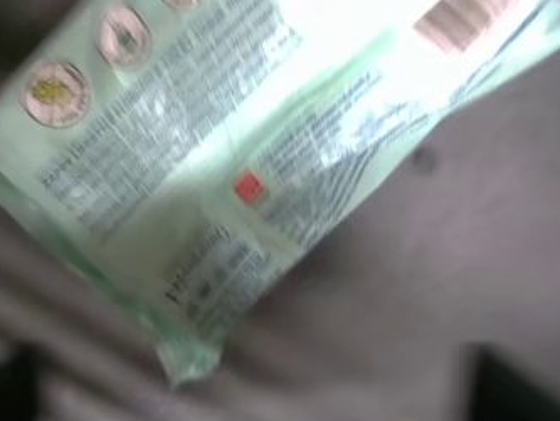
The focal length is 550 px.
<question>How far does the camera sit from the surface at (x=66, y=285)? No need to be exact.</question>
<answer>The depth is 0.15 m.</answer>
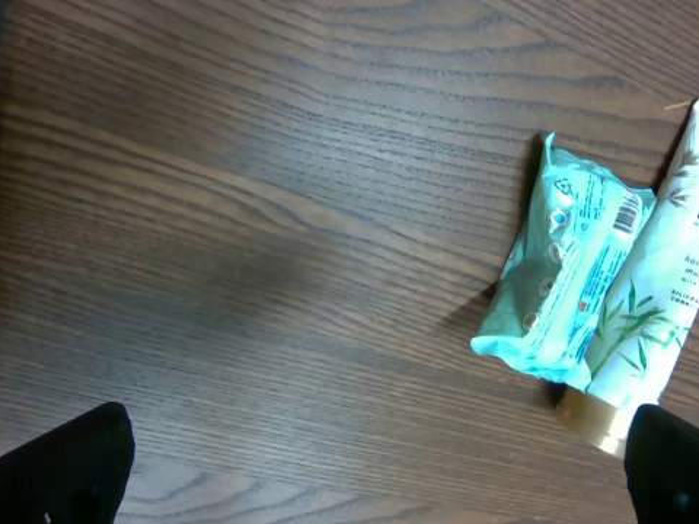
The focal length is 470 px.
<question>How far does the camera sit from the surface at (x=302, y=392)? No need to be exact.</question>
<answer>The depth is 0.26 m.</answer>
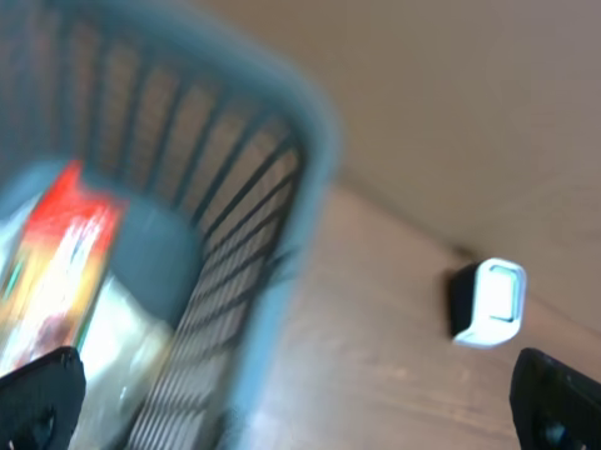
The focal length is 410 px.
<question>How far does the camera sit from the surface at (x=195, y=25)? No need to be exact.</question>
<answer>The depth is 0.31 m.</answer>
